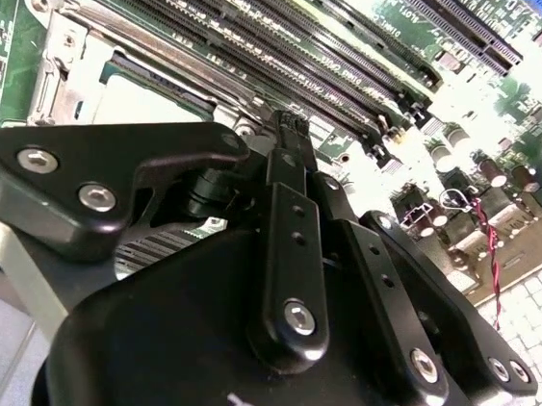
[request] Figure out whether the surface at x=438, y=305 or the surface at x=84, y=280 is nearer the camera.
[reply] The surface at x=84, y=280 is nearer the lens.
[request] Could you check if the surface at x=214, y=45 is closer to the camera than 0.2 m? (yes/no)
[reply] yes
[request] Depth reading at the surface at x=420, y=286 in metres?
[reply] About 0.108 m from the camera.
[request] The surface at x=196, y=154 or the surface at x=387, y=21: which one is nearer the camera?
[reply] The surface at x=196, y=154 is closest.
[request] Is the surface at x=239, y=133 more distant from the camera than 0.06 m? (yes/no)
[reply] yes
